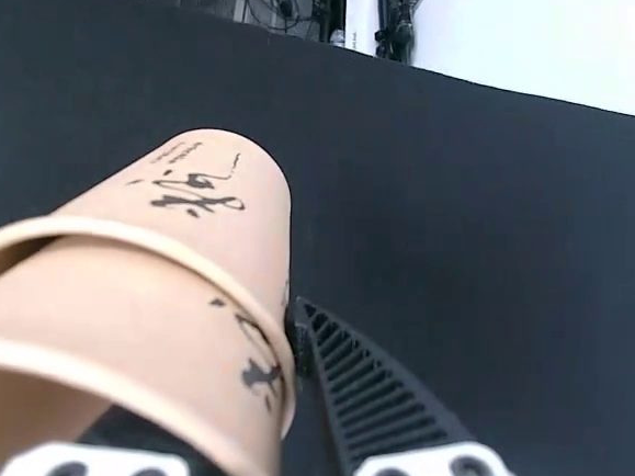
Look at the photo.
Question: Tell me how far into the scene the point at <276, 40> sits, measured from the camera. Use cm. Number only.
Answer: 36.8

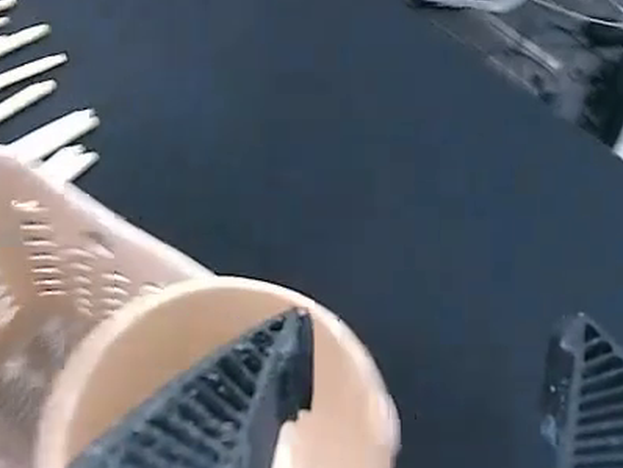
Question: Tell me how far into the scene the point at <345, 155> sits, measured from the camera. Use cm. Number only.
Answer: 39.0

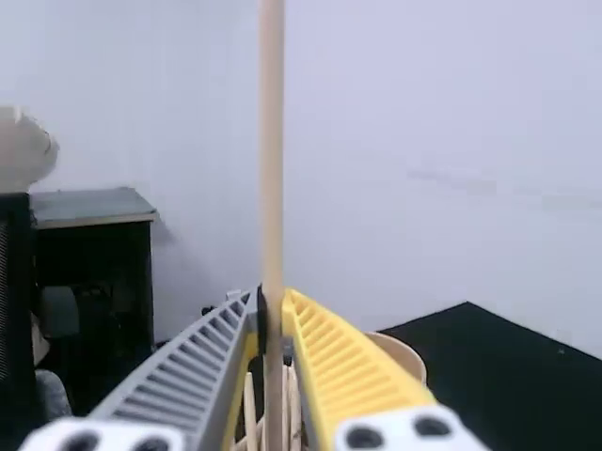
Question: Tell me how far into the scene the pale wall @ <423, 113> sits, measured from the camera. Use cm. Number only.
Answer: 74.0

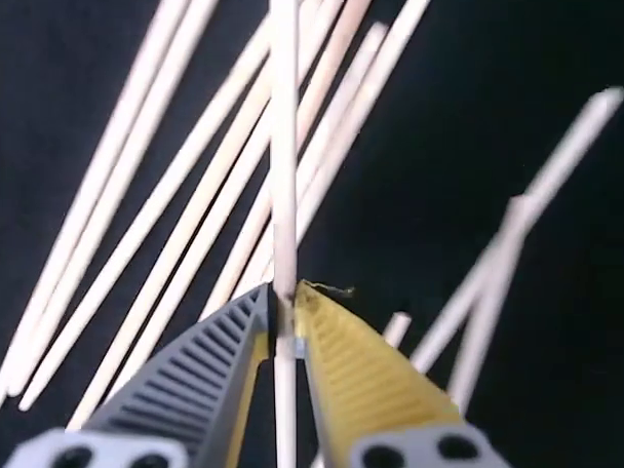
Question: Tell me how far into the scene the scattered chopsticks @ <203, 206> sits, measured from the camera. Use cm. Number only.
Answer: 15.0

